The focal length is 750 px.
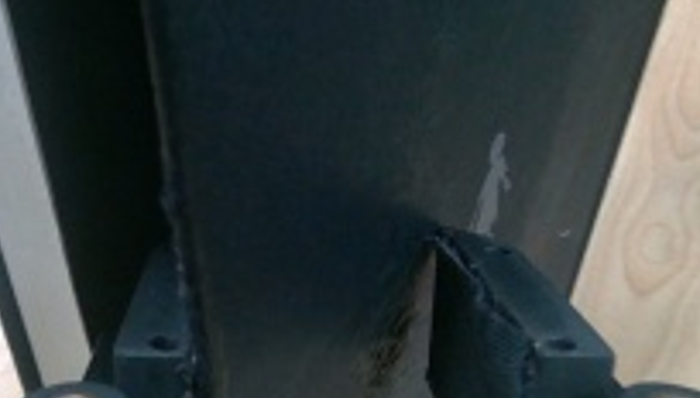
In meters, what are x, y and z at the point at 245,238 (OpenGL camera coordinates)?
(-0.010, -0.004, -0.066)

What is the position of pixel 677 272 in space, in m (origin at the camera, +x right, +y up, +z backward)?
(0.118, -0.028, -0.286)

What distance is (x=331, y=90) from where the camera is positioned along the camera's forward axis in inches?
2.76

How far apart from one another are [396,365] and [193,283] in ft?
0.17

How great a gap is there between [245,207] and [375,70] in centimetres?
2.1

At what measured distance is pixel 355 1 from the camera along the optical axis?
0.07 meters

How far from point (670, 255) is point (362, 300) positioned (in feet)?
0.77

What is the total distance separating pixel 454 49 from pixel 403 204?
0.02 meters

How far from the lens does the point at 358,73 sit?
0.240ft

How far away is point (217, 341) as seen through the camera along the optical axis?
6.7cm

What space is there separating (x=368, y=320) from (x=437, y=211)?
0.68 inches

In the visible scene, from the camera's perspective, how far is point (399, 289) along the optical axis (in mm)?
99

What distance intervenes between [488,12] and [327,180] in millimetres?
32

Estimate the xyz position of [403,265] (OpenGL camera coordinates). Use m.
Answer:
(0.006, -0.009, -0.097)

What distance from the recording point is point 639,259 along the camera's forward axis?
0.29 m

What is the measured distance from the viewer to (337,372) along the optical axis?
0.09m

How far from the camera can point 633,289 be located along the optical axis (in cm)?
27.5

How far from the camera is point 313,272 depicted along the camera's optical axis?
0.08 meters
